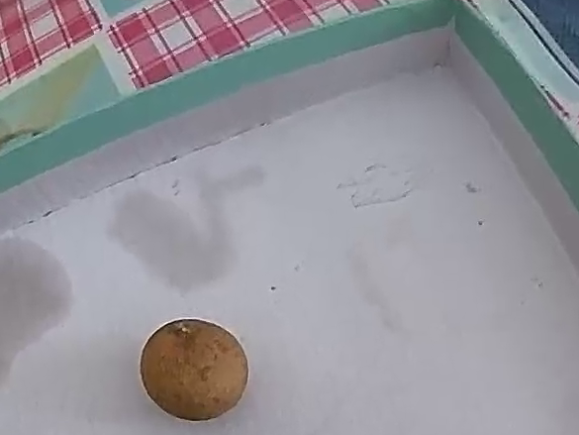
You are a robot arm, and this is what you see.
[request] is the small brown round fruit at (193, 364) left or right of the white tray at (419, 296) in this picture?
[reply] left
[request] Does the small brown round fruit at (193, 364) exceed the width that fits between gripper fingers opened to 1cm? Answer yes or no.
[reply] Yes.
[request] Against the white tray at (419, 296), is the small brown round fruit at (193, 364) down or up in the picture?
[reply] down
